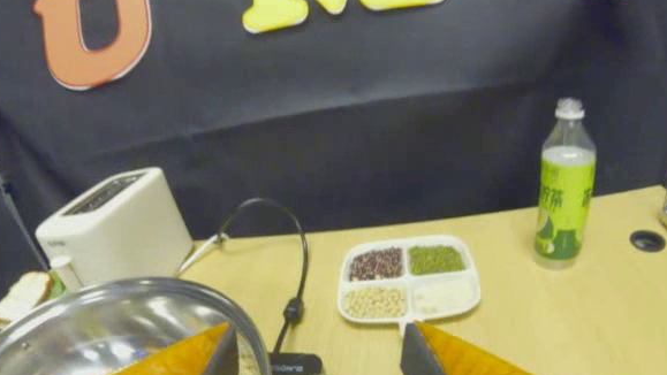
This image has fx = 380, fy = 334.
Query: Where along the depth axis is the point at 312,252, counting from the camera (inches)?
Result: I'd say 21.1 inches.
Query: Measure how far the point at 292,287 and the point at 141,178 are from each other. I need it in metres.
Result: The distance is about 0.274 metres.
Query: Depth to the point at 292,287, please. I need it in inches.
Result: That's 18.2 inches.
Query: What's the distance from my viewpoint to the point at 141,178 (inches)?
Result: The camera is 19.0 inches from the point at 141,178.
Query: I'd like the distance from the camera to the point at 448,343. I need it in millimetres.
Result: I'd say 122 millimetres.
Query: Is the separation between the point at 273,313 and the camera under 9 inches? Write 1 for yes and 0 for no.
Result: 0
